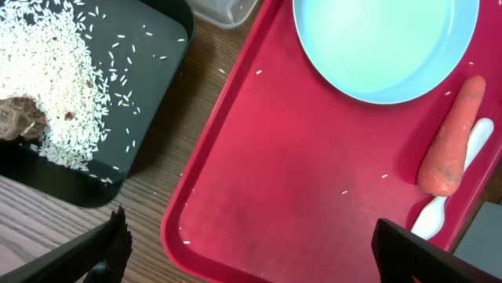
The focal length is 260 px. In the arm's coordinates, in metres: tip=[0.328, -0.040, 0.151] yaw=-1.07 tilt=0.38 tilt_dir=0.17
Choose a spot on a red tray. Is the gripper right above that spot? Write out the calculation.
Red tray: at (263, 224)
Going straight down, the gripper lands at: (229, 161)
Error right in the picture ~ 0.036 m
Error up in the picture ~ -0.068 m
Picture right, in the arm's axes = (cos(yaw), sin(yaw)) = (cos(-1.07), sin(-1.07)) = (0.480, -0.877)
Picture up, in the arm's axes = (-sin(yaw), cos(yaw)) = (0.877, 0.480)
Move = error right * picture right + error up * picture up = 0.036 * (0.480, -0.877) + (-0.068) * (0.877, 0.480) = (-0.042, -0.064) m
Target = tip + move = (0.328, -0.040) + (-0.042, -0.064) = (0.286, -0.104) m
Distance to move = sqrt((-0.042)**2 + (-0.064)**2) = 0.077 m
Lined up (within 0.02 m)? 0.077 >= 0.02, so no
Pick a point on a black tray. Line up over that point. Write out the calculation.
Black tray: at (166, 16)
Going straight down, the gripper lands at: (229, 161)
Error right in the picture ~ -0.058 m
Error up in the picture ~ 0.134 m
Picture right, in the arm's axes = (cos(yaw), sin(yaw)) = (cos(-1.07), sin(-1.07)) = (0.480, -0.877)
Picture up, in the arm's axes = (-sin(yaw), cos(yaw)) = (0.877, 0.480)
Move = error right * picture right + error up * picture up = -0.058 * (0.480, -0.877) + 0.134 * (0.877, 0.480) = (0.090, 0.115) m
Target = tip + move = (0.328, -0.040) + (0.090, 0.115) = (0.418, 0.075) m
Distance to move = sqrt(0.090**2 + 0.115**2) = 0.146 m
Lined up to begin with (within 0.02 m)? 0.146 >= 0.02, so no
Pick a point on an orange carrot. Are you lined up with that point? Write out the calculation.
Orange carrot: at (441, 167)
Going straight down, the gripper lands at: (229, 161)
Error right in the picture ~ 0.209 m
Error up in the picture ~ -0.005 m
Picture right, in the arm's axes = (cos(yaw), sin(yaw)) = (cos(-1.07), sin(-1.07)) = (0.480, -0.877)
Picture up, in the arm's axes = (-sin(yaw), cos(yaw)) = (0.877, 0.480)
Move = error right * picture right + error up * picture up = 0.209 * (0.480, -0.877) + (-0.005) * (0.877, 0.480) = (0.096, -0.186) m
Target = tip + move = (0.328, -0.040) + (0.096, -0.186) = (0.424, -0.226) m
Distance to move = sqrt(0.096**2 + (-0.186)**2) = 0.209 m
Lined up (within 0.02 m)? 0.209 >= 0.02, so no
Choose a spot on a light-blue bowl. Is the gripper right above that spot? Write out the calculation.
Light-blue bowl: at (386, 45)
Going straight down, the gripper lands at: (229, 161)
Error right in the picture ~ 0.159 m
Error up in the picture ~ 0.117 m
Picture right, in the arm's axes = (cos(yaw), sin(yaw)) = (cos(-1.07), sin(-1.07)) = (0.480, -0.877)
Picture up, in the arm's axes = (-sin(yaw), cos(yaw)) = (0.877, 0.480)
Move = error right * picture right + error up * picture up = 0.159 * (0.480, -0.877) + 0.117 * (0.877, 0.480) = (0.179, -0.083) m
Target = tip + move = (0.328, -0.040) + (0.179, -0.083) = (0.507, -0.123) m
Distance to move = sqrt(0.179**2 + (-0.083)**2) = 0.197 m
Lined up (within 0.02 m)? 0.197 >= 0.02, so no
